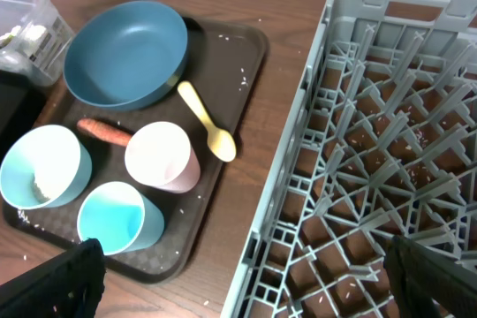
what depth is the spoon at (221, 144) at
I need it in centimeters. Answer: 38.5 cm
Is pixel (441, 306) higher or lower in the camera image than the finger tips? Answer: lower
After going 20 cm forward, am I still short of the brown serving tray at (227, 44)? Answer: yes
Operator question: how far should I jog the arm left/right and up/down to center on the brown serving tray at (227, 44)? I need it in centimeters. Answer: left: 2.3 cm, then up: 4.5 cm
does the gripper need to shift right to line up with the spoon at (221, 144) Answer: no
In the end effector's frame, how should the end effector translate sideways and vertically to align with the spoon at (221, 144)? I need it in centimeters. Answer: left: 2.6 cm, then down: 7.3 cm
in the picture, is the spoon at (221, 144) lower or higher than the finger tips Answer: higher
